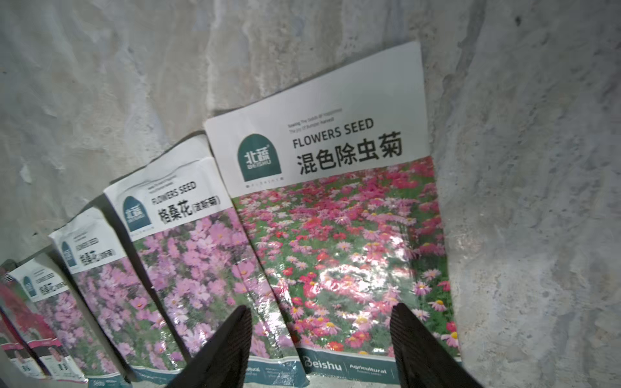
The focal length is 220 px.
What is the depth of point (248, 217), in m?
0.138
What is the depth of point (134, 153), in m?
0.153
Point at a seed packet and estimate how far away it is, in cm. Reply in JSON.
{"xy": [322, 154], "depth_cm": 11.4}
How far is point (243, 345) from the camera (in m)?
0.093
